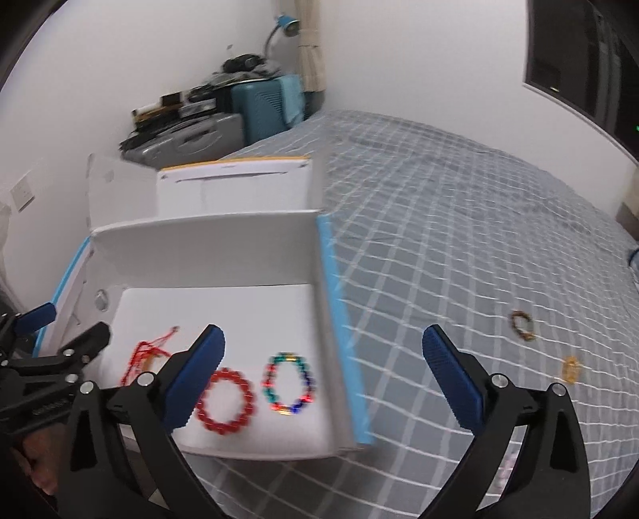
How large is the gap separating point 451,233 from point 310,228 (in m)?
0.342

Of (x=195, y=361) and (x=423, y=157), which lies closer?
(x=195, y=361)

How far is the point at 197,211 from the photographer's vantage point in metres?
0.456

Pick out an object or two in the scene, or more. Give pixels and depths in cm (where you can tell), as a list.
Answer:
- red bead bracelet [226, 401]
- white open box [208, 236]: 26.9 cm
- multicoloured bead bracelet [290, 383]
- dark bead bracelet [522, 325]
- grey checked bed cover [459, 224]: 51.0 cm

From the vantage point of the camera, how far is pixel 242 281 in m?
0.327

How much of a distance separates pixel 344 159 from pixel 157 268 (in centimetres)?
63.8

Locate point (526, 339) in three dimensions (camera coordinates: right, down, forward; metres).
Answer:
(0.307, 0.122, 0.271)

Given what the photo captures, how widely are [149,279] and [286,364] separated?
244mm

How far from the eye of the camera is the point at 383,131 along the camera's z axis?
0.896 meters

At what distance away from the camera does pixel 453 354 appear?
0.083 meters

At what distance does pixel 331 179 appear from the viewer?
0.623m

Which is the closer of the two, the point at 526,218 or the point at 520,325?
the point at 520,325

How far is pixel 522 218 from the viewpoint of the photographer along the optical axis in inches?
22.40

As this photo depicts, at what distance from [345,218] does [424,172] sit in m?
0.408

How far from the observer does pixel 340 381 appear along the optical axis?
17.6 centimetres

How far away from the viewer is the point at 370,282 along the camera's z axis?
1.161 feet

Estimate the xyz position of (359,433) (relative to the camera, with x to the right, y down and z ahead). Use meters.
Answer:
(0.019, 0.102, 0.118)

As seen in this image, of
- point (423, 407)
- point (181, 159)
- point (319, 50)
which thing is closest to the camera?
point (423, 407)
